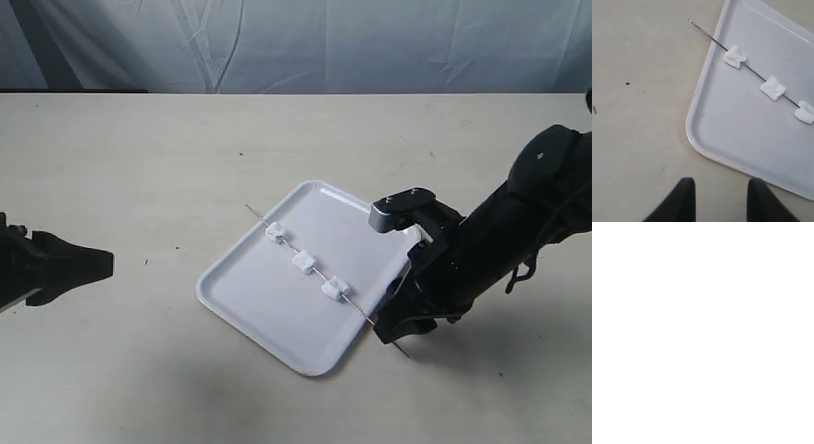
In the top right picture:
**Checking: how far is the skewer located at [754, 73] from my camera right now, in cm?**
36.0

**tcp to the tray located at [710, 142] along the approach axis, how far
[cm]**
16.5

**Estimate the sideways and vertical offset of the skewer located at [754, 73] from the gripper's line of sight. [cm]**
right 4.4 / up 0.6

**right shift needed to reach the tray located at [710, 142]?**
No.

